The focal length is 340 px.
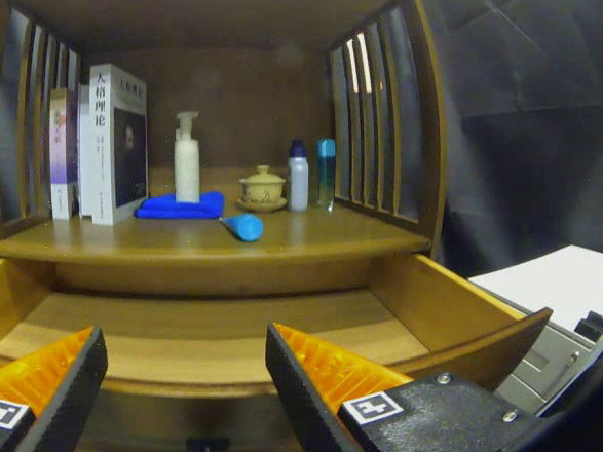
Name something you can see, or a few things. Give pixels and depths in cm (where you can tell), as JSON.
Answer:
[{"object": "brown wooden cabinet", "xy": [204, 115]}, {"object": "slim blue bottle", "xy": [326, 173], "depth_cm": 61.4}, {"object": "white appliance", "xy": [572, 309]}, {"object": "tan lidded ceramic cup", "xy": [262, 188], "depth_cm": 55.0}, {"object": "folded blue cloth", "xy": [182, 206], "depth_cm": 50.1}, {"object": "white pump bottle", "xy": [187, 160], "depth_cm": 52.6}]

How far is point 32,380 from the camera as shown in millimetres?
77

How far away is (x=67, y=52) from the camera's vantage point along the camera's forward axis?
417 millimetres

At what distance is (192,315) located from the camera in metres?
0.392

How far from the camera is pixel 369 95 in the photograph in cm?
53.3

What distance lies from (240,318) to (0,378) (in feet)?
1.113

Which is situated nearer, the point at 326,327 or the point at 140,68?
the point at 326,327

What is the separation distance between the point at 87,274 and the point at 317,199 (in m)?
0.423

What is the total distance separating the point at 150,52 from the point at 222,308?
1.893 ft

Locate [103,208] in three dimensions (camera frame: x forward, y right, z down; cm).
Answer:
(41.3, -27.5, -2.5)

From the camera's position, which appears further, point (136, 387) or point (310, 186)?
point (310, 186)

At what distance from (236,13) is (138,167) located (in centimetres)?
34.3

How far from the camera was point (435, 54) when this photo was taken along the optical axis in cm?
35.0

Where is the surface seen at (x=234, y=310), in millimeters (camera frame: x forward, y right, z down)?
(416, -79, 126)

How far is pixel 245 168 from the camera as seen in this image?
66.7 cm

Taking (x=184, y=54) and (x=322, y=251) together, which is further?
(x=184, y=54)

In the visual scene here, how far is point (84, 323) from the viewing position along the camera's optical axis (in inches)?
13.03

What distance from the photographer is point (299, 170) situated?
56.4 cm
